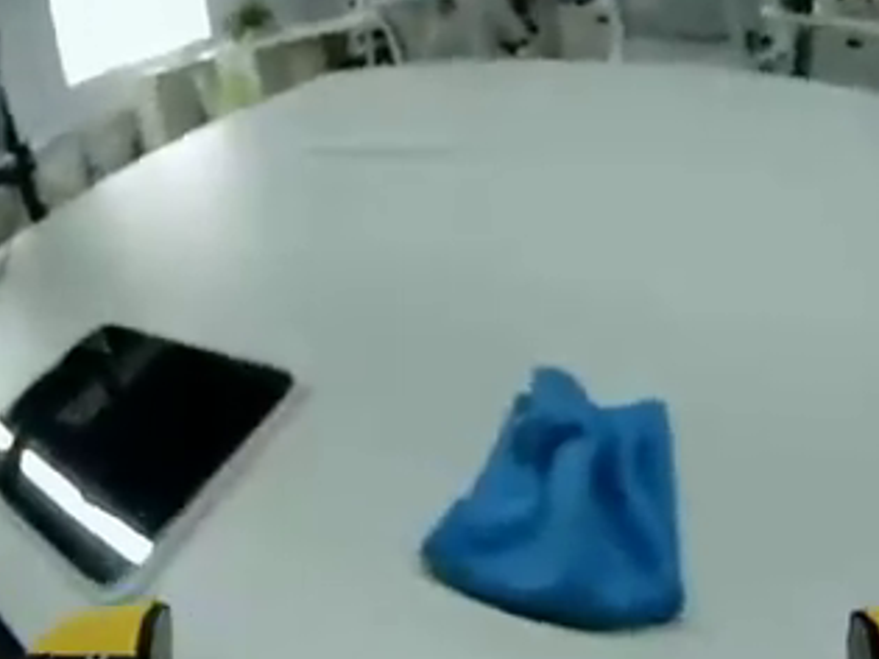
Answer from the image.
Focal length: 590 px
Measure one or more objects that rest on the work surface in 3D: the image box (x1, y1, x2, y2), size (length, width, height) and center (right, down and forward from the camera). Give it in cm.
- blue cloth: [424, 369, 684, 631], [10.5, 9.2, 2.4], [5.4, 6.4, 21.6] cm

